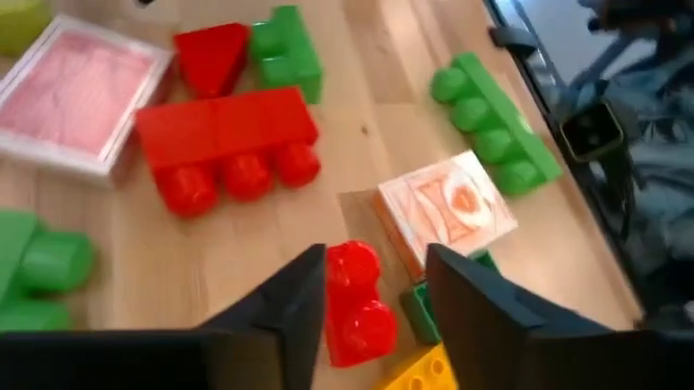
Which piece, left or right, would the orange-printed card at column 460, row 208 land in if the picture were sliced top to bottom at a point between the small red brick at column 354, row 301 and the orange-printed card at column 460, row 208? right
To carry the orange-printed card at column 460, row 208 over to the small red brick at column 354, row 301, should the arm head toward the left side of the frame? yes
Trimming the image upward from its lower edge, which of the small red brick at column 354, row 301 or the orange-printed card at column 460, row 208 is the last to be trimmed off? the orange-printed card
